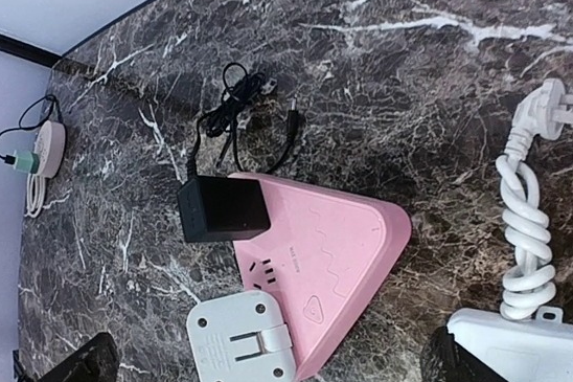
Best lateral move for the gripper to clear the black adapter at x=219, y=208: right.
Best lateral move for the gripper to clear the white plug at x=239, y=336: right.
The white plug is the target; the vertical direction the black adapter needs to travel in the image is down.
